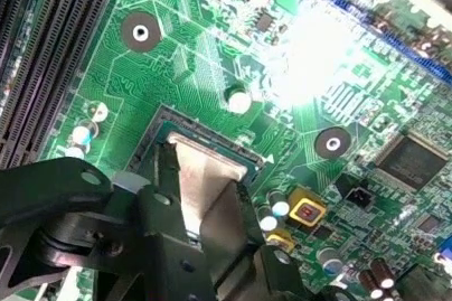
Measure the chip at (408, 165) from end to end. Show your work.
Physical size: about 1.5 cm
Edge pixels: (398, 180), (425, 144)
Apparent size = sqrt((425 - 398)^2 + (180 - 144)^2) = 45 px
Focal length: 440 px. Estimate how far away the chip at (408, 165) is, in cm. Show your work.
Distance from the camera = focal length * physical size / apparent size = 440 * 1.5 / 45 = 14.7 cm
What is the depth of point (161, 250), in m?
0.093
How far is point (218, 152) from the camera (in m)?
0.154
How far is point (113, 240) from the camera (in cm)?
11.1
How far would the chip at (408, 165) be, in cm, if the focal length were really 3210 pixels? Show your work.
Distance from the camera = focal length * physical size / apparent size = 3210 * 1.5 / 45 = 107.0 cm
